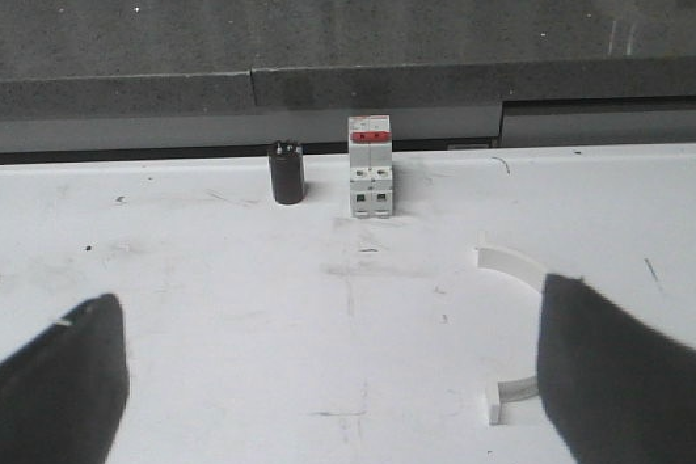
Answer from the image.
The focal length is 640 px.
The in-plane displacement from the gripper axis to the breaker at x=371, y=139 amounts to 3.2cm to the right and 9.3cm down.
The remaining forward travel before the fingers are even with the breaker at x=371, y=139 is 39.3cm.
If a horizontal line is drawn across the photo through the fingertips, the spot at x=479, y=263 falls above it.
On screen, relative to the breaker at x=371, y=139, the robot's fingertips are lower.
